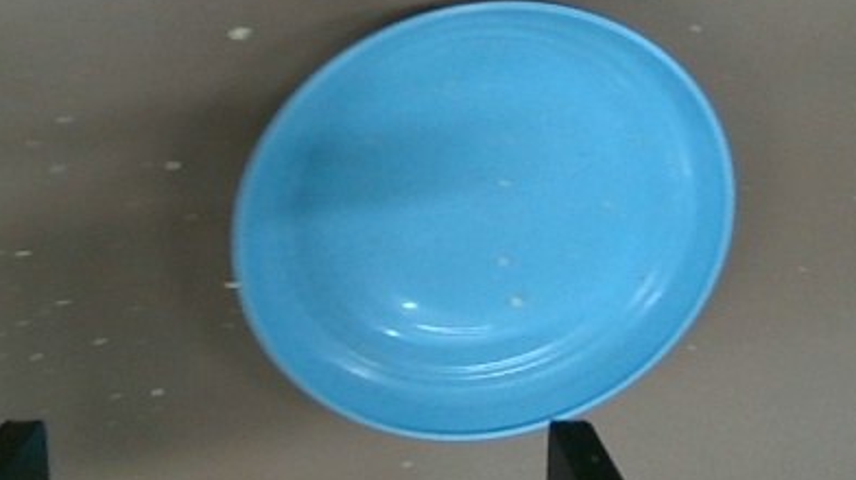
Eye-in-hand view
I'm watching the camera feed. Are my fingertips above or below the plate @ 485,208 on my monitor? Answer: In the picture, the fingertips are below the plate @ 485,208.
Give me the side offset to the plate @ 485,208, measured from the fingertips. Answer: That's 65 mm to the right.
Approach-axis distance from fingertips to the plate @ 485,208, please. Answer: The plate @ 485,208: 188 mm.
